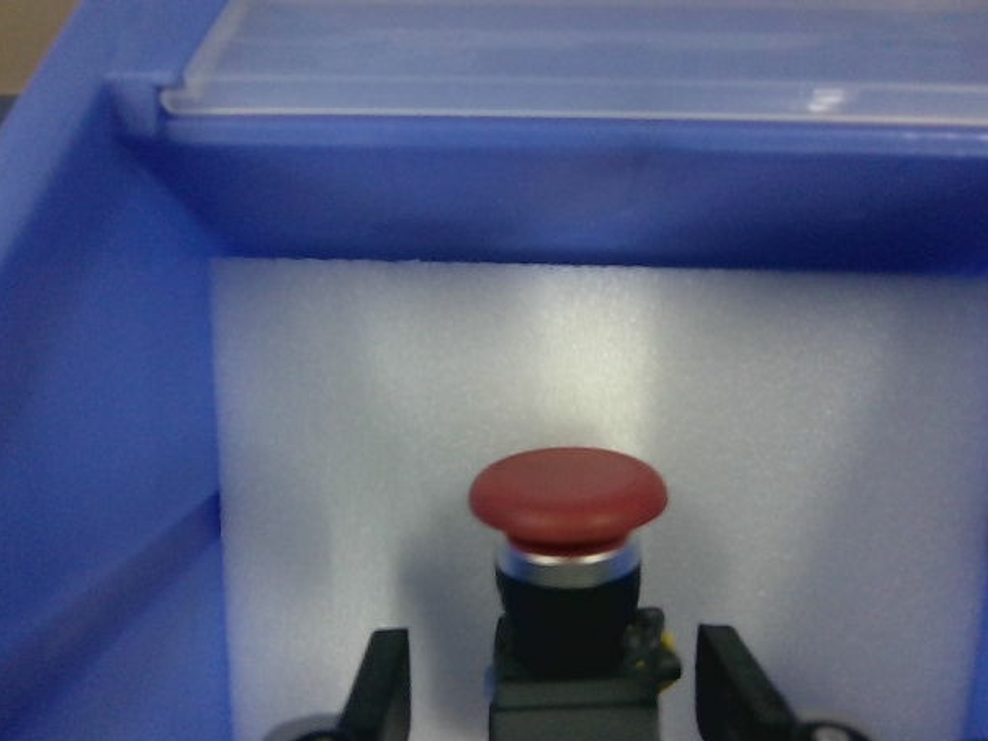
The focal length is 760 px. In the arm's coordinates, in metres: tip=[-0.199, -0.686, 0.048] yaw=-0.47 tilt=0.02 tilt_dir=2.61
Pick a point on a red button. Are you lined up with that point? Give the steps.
Red button: pixel (560, 499)
Where the gripper would land: (551, 666)
Offset right in the picture ≈ 0.001 m
Offset up in the picture ≈ 0.040 m
Picture right, in the arm's axes = (cos(yaw), sin(yaw)) = (cos(-0.47), sin(-0.47)) = (0.892, -0.453)
Picture up, in the arm's axes = (-sin(yaw), cos(yaw)) = (0.453, 0.892)
Move = offset right · picture right + offset up · picture up = 0.001 · (0.892, -0.453) + 0.040 · (0.453, 0.892) = (0.019, 0.035) m
New position = tip + move = (-0.199, -0.686) + (0.019, 0.035) = (-0.180, -0.651) m
Distance to move = √(0.019² + 0.035²) = 0.040 m
Lined up (within 0.02 m)? 0.040 ≥ 0.02, so no
